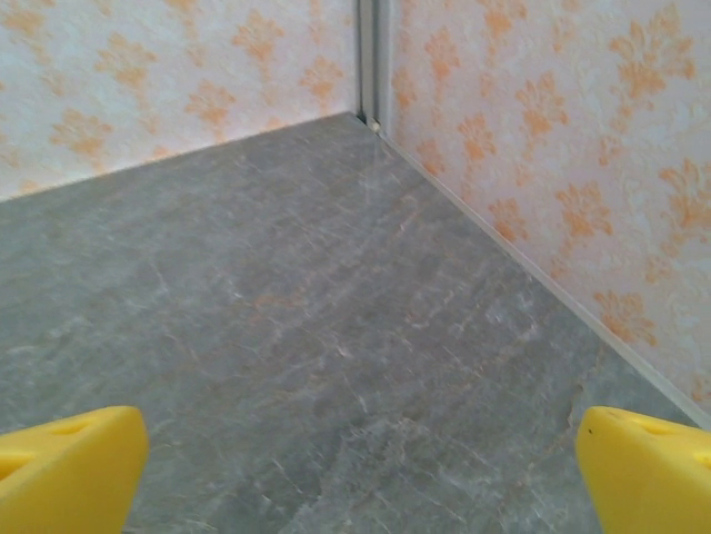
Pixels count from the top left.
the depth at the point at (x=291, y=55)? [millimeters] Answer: That's 521 millimeters.
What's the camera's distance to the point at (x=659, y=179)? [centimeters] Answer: It's 28.8 centimeters away.
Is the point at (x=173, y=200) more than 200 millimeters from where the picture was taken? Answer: yes
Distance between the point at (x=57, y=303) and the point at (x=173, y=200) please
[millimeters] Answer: Roughly 144 millimeters.
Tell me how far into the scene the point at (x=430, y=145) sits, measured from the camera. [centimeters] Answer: Somewhere near 52.1 centimeters.
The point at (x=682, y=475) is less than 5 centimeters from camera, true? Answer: no
